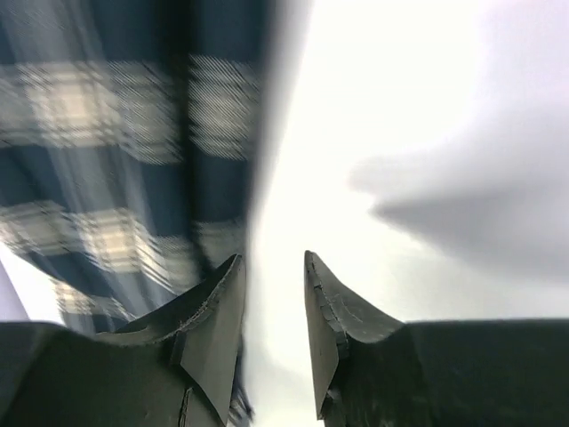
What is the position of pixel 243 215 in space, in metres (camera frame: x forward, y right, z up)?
(0.205, -0.026, -0.001)

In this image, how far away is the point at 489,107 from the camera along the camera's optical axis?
126 millimetres

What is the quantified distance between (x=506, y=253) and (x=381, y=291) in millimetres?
63

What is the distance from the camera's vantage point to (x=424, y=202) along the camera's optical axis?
0.500 feet

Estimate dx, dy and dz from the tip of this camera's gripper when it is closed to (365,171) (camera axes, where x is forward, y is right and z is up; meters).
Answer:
(0.013, 0.042, 0.040)

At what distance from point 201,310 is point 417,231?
0.370ft

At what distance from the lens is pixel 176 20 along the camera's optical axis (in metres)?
0.146

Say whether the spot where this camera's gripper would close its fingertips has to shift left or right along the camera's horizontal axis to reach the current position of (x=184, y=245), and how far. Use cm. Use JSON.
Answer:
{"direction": "left", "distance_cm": 5.5}

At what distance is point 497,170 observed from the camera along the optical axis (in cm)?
13.2

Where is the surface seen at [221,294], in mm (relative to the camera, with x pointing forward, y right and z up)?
(96, -18, -22)

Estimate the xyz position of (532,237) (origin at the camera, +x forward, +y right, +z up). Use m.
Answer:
(0.134, 0.096, -0.009)

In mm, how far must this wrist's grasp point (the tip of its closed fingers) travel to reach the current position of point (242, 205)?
61

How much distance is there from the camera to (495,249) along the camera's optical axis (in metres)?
0.144

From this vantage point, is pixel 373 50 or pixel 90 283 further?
pixel 90 283

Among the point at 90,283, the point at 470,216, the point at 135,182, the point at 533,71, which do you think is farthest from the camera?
the point at 90,283

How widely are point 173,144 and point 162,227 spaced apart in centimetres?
4.9

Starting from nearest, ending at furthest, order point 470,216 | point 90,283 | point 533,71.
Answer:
1. point 533,71
2. point 470,216
3. point 90,283

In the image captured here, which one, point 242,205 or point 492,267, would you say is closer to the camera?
point 492,267

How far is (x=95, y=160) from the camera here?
0.599 ft

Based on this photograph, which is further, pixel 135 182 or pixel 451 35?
pixel 135 182

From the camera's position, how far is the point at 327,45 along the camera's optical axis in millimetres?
151

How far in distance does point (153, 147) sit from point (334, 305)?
127mm

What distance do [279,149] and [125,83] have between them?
7.9 centimetres

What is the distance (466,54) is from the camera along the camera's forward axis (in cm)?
12.3

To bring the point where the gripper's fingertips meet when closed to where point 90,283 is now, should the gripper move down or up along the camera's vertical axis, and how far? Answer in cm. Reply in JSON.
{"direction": "down", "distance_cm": 3.3}

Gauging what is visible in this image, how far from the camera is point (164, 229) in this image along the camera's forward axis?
0.634 ft

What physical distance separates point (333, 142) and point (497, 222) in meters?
0.078
